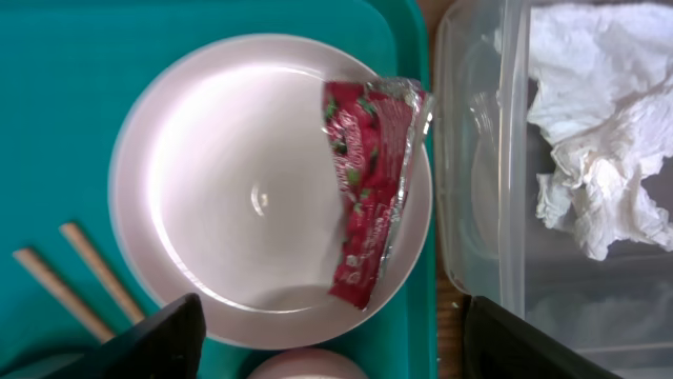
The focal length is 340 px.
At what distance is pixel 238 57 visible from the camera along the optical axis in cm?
19.0

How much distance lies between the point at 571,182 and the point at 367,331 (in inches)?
6.30

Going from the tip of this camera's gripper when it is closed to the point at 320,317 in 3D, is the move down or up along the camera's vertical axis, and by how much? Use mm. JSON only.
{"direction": "down", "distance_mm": 50}

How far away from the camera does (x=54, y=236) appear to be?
216mm

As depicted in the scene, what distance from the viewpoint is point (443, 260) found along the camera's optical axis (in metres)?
0.229

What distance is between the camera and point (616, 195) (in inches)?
7.76

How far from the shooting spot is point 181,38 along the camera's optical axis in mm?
205

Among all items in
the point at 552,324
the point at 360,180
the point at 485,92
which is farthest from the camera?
the point at 552,324

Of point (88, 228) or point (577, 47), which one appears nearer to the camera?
point (577, 47)

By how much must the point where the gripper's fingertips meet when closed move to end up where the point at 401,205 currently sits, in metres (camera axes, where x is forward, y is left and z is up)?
(0.095, -0.038, 0.025)

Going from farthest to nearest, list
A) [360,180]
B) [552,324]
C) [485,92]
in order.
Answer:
[552,324] > [485,92] > [360,180]

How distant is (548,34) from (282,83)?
0.155 meters

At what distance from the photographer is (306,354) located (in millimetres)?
211

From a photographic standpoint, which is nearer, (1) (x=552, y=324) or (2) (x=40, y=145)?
(2) (x=40, y=145)

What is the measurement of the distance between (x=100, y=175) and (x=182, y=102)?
2.97 inches

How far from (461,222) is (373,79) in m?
0.109

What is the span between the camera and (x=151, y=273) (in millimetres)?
205

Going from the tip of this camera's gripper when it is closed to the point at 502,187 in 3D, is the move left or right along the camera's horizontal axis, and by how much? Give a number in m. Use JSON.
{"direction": "right", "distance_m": 0.063}

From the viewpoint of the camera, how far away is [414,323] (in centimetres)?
23.3

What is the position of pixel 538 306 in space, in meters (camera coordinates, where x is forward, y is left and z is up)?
(0.237, -0.144, -0.083)

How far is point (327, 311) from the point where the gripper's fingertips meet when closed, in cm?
13.7

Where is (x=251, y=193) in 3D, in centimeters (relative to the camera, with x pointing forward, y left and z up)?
(21.7, 5.2, -0.3)

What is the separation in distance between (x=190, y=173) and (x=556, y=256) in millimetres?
249

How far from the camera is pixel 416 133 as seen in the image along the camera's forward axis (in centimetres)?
18.7

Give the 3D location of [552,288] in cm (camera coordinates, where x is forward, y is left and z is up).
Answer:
(23.6, -15.3, -7.0)

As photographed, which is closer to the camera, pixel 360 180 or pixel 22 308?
pixel 360 180

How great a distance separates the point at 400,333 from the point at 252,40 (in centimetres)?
20.9
